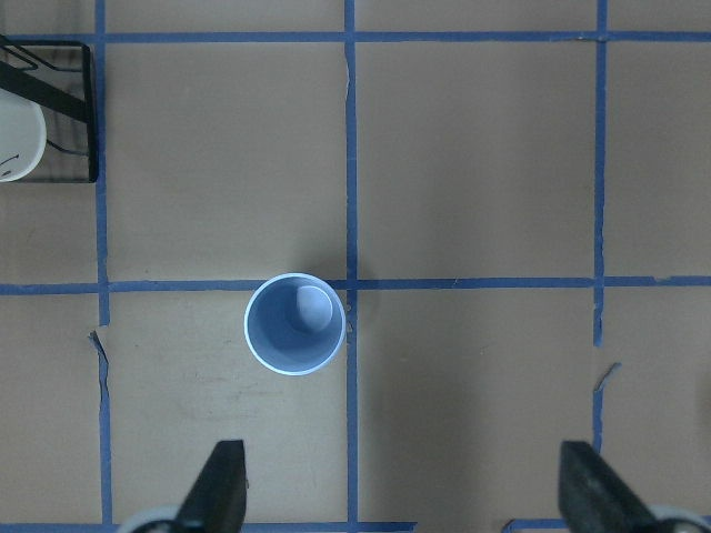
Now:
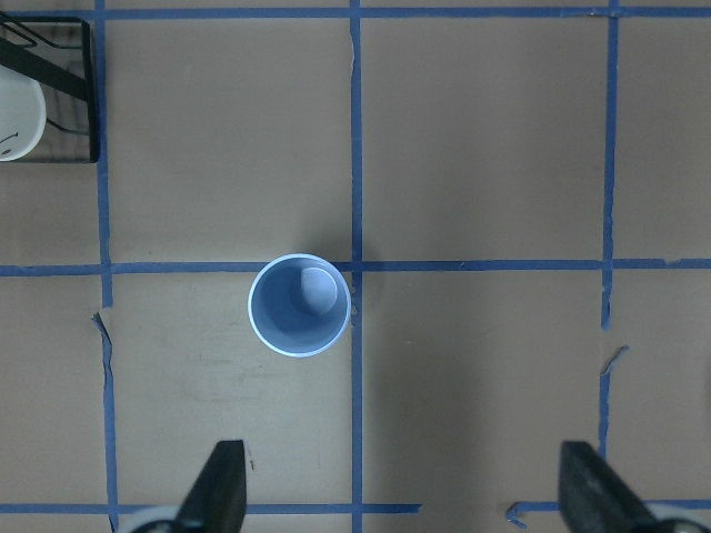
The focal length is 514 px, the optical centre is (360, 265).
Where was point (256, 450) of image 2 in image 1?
[251, 468]
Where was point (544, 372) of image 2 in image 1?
[538, 389]
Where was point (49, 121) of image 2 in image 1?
[49, 142]
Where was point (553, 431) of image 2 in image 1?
[547, 448]
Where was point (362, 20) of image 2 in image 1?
[357, 44]
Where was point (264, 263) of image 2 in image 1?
[261, 282]
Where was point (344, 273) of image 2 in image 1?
[339, 291]
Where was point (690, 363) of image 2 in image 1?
[682, 380]
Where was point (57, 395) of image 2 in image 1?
[52, 414]
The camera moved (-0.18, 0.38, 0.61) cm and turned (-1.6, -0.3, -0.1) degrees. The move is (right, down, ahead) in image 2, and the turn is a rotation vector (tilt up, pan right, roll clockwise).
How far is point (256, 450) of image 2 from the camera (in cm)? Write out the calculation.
In image 1: (251, 468)
Lens distortion: small
With the camera's turn undone = (251, 468) rotated by (1.6, 0.3, 0.1) degrees = (255, 451)
Disparity in x = 255 - 256 = -1 px, too small to triangulate
Depth ≈ 50.4 cm
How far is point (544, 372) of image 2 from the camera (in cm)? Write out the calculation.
In image 1: (538, 389)
Lens distortion: small
With the camera's turn undone = (538, 389) rotated by (1.6, 0.3, 0.1) degrees = (540, 374)
Disparity in x = 540 - 544 = -4 px, too small to triangulate
Depth ≈ 49.9 cm
